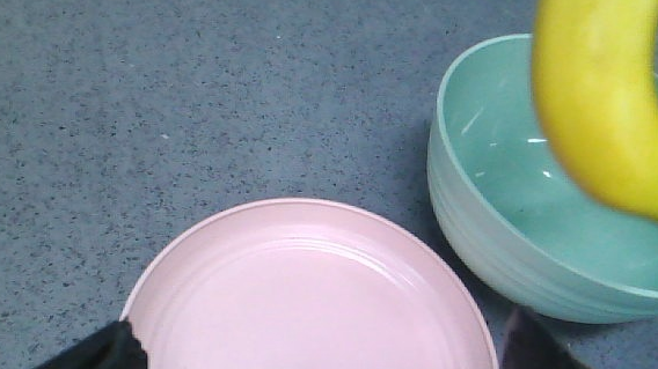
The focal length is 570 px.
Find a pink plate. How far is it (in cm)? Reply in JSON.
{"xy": [322, 360], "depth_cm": 30.9}
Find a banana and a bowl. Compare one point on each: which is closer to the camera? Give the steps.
Banana: at (598, 105), depth: about 17.4 cm
Bowl: at (490, 186), depth: about 40.3 cm
Depths: 17.4 < 40.3
Closer to the camera: banana
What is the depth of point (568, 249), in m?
0.39
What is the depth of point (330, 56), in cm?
47.5
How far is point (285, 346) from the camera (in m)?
0.31
